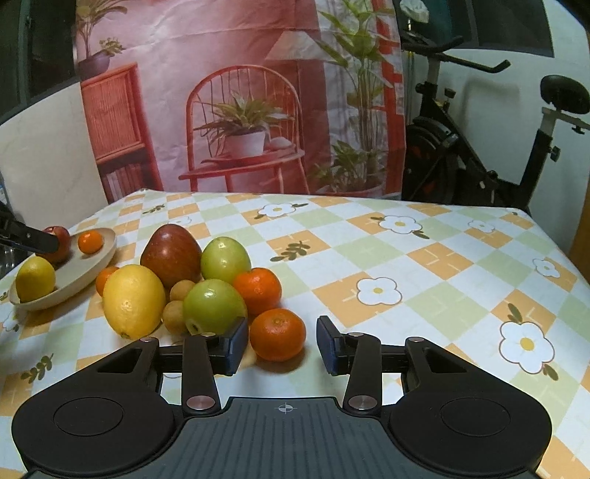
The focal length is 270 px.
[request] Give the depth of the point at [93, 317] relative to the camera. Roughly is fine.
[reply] ~0.23 meters
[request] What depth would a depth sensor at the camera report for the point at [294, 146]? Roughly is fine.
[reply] ~0.97 meters
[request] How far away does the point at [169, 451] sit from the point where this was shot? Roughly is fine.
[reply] ~0.04 meters
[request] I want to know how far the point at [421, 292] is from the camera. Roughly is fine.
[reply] ~0.22 meters
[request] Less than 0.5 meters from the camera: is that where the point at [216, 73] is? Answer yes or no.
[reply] No
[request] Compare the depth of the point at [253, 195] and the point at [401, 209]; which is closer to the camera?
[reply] The point at [401, 209]
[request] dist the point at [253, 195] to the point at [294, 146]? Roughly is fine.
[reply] ~0.57 meters
